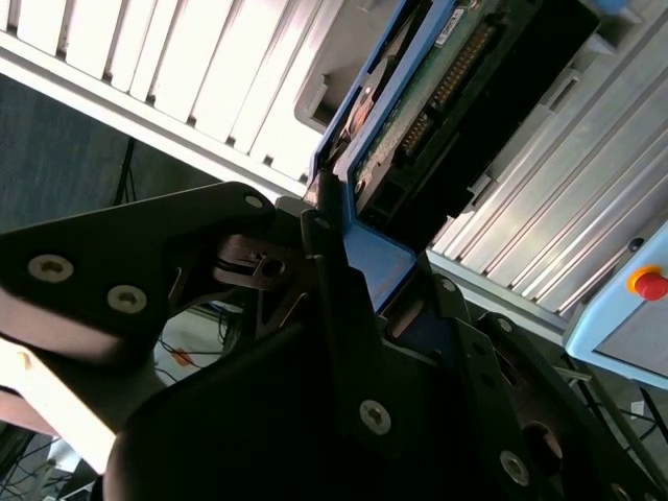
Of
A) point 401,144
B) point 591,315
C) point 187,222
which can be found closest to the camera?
point 187,222

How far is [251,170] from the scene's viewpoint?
413mm

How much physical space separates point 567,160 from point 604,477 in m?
0.395

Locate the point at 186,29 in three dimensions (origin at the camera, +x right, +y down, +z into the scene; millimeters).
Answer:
(-124, -185, 347)

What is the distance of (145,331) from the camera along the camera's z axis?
6.6cm

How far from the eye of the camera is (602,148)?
1.322 ft

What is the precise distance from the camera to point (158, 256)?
0.080 metres

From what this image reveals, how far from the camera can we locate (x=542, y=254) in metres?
0.469

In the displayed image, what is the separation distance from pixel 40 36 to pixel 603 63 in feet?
1.605

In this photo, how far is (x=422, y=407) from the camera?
80 mm

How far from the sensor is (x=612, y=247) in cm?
46.3

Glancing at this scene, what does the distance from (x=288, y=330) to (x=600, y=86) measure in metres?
0.418

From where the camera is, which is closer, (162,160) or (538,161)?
(538,161)

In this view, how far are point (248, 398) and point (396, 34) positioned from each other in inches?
7.64

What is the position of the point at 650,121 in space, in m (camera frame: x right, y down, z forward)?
(0.303, -0.121, 0.390)

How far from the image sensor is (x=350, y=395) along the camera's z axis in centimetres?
6.8

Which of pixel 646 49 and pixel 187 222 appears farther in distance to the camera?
pixel 646 49

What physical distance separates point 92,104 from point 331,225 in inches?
14.24

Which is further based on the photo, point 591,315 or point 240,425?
point 591,315

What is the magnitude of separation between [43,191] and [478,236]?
1.365 metres

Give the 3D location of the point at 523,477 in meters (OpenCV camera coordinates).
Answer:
(0.033, 0.039, 0.070)

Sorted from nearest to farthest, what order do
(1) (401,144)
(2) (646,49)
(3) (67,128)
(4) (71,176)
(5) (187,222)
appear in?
1. (5) (187,222)
2. (1) (401,144)
3. (2) (646,49)
4. (3) (67,128)
5. (4) (71,176)

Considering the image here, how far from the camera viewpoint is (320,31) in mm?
349
